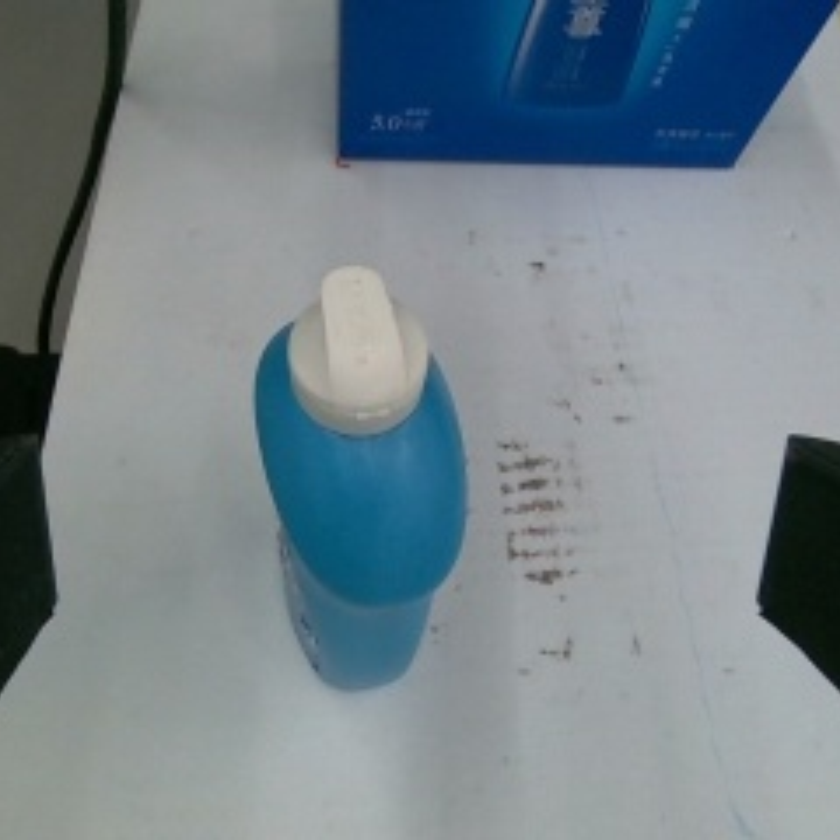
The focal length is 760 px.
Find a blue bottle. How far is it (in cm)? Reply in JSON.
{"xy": [355, 407], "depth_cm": 17.0}
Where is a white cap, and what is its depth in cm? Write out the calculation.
Position in the image: (358, 341)
Endpoints: (309, 311), (410, 412)
Size in pixels = sqrt((410 - 309)**2 + (412 - 311)**2) = 143 px
Physical size ~ 3.3 cm
Distance = focal length * physical size / size in pixels = 760 * 3.3 / 143 = 17.5 cm
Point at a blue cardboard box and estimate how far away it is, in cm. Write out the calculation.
Position in the image: (638, 82)
Endpoints: (341, 84), (782, 84)
Size in pixels = 782 - 341 = 441 px
Physical size ~ 24.1 cm
Distance = focal length * physical size / size in pixels = 760 * 24.1 / 441 = 41.5 cm
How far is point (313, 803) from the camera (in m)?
0.299
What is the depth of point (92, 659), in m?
0.325
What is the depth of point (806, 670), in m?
0.324
